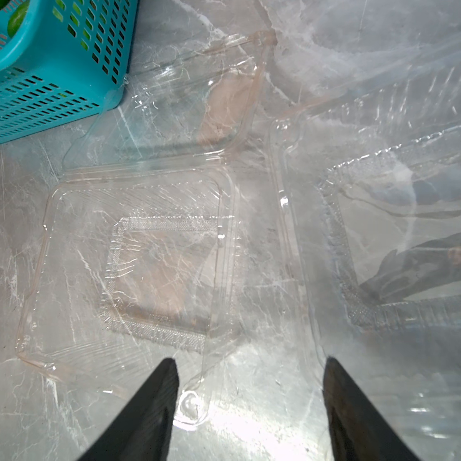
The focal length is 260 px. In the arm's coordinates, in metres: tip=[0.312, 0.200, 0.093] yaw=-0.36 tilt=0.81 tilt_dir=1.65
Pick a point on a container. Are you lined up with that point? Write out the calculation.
Container: at (449, 178)
Going straight down, the gripper lands at: (301, 340)
Gap right in the picture ≈ 0.092 m
Gap up in the picture ≈ 0.090 m
Picture right, in the arm's axes = (cos(yaw), sin(yaw)) = (cos(-0.36), sin(-0.36)) = (0.936, -0.352)
Picture up, in the arm's axes = (-sin(yaw), cos(yaw)) = (0.352, 0.936)
Move = gap right × picture right + gap up × picture up = 0.092 × (0.936, -0.352) + 0.090 × (0.352, 0.936) = (0.118, 0.052) m
Target = tip + move = (0.312, 0.200) + (0.118, 0.052) = (0.430, 0.252) m
Distance to move = √(0.118² + 0.052²) = 0.129 m
Lined up (within 0.02 m)? 0.129 ≥ 0.02, so no
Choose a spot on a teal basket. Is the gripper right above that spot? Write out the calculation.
Teal basket: at (37, 93)
Going straight down, the gripper lands at: (301, 340)
Gap right in the picture ≈ -0.239 m
Gap up in the picture ≈ 0.203 m
Picture right, in the arm's axes = (cos(yaw), sin(yaw)) = (cos(-0.36), sin(-0.36)) = (0.936, -0.352)
Picture up, in the arm's axes = (-sin(yaw), cos(yaw)) = (0.352, 0.936)
Move = gap right × picture right + gap up × picture up = -0.239 × (0.936, -0.352) + 0.203 × (0.352, 0.936) = (-0.152, 0.274) m
Target = tip + move = (0.312, 0.200) + (-0.152, 0.274) = (0.160, 0.474) m
Distance to move = √((-0.152)² + 0.274²) = 0.313 m
Lined up (within 0.02 m)? 0.313 ≥ 0.02, so no
